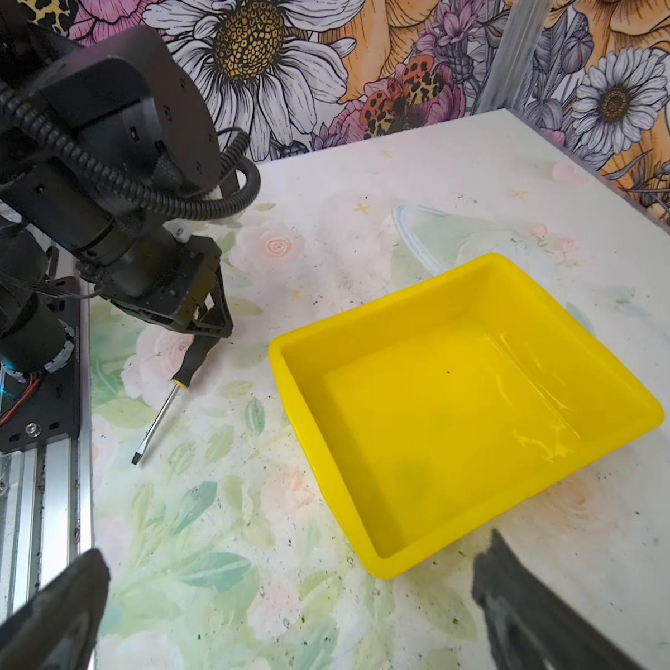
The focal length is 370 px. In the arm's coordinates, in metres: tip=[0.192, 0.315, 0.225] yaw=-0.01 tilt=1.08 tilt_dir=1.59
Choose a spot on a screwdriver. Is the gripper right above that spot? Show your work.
Screwdriver: pixel (185, 375)
Going straight down, the gripper lands at: (301, 609)
Gap right in the picture ≈ -0.107 m
Gap up in the picture ≈ 0.177 m
Picture right, in the arm's axes = (cos(yaw), sin(yaw)) = (cos(-0.01), sin(-0.01)) = (1.000, -0.010)
Picture up, in the arm's axes = (-sin(yaw), cos(yaw)) = (0.010, 1.000)
Move = gap right × picture right + gap up × picture up = -0.107 × (1.000, -0.010) + 0.177 × (0.010, 1.000) = (-0.105, 0.178) m
Target = tip + move = (0.192, 0.315) + (-0.105, 0.178) = (0.087, 0.493) m
Distance to move = √((-0.105)² + 0.178²) = 0.207 m
Lined up (within 0.02 m)? 0.207 ≥ 0.02, so no
